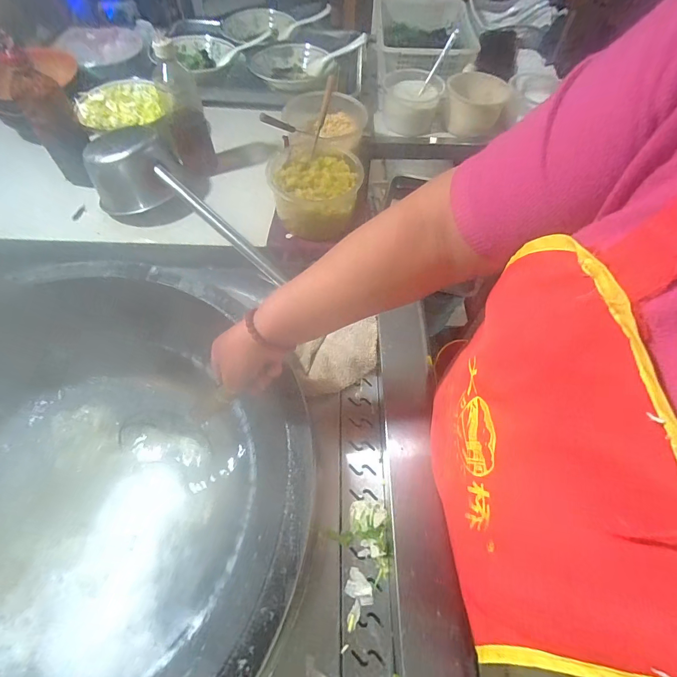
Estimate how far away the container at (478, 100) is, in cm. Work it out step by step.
Edge pixels: (476, 71), (476, 138)
True size ≈ 14.4 cm
Size in the image = 138 - 71 = 67 px
Focal length ≈ 360 px
Depth = focal length × true size / size in the image = 360 × 14.4 / 67 = 77.4 cm
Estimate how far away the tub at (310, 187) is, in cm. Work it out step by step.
Edge pixels: (320, 146), (320, 242)
True size ≈ 16.3 cm
Size in the image = 242 - 146 = 96 px
Depth = focal length × true size / size in the image = 360 × 16.3 / 96 = 61.1 cm
